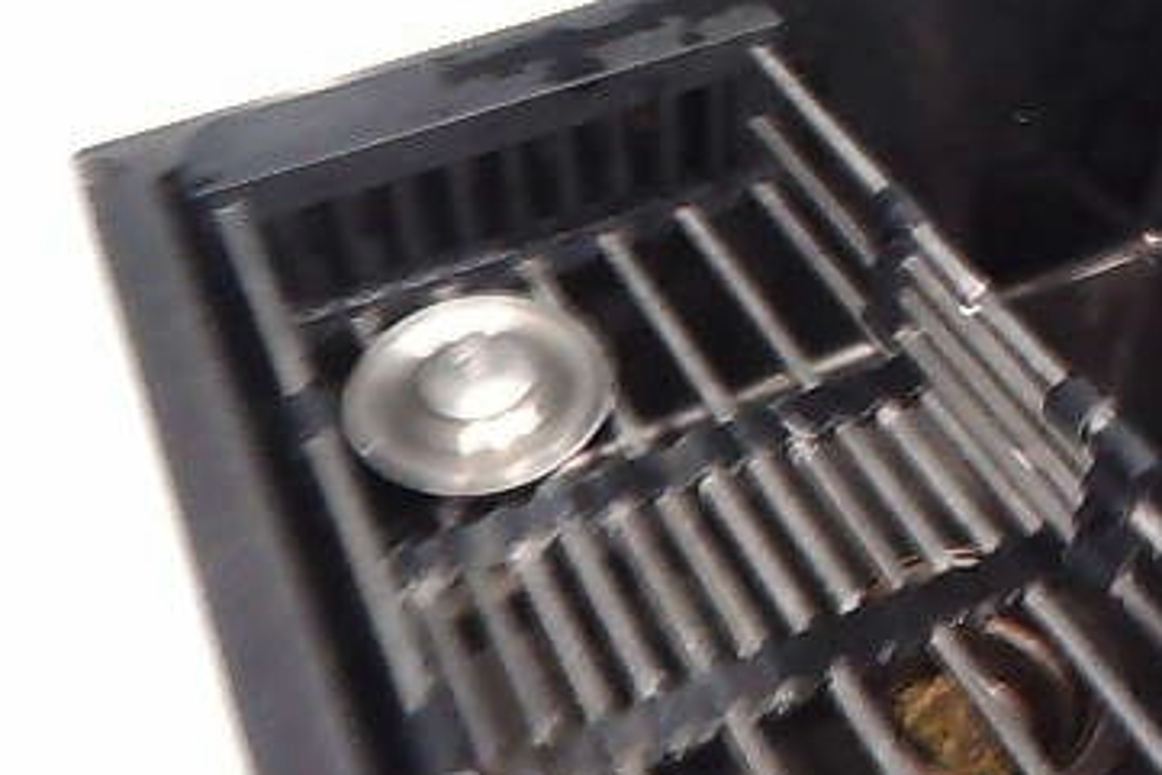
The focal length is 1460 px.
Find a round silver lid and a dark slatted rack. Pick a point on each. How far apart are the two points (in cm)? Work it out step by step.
Round silver lid: pixel (474, 397), depth ≈ 46.1 cm
Dark slatted rack: pixel (613, 622), depth ≈ 41.7 cm
Gap in the image plane ≈ 7.5 cm
Depth gap = 46.1 − 41.7 = 4.4 cm
Total distance = √(gap in the image plane² + depth gap²) = √(7.5² + 4.4²) = 8.7 cm
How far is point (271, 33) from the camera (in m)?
0.530
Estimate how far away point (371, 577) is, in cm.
36.1
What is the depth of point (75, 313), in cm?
42.8
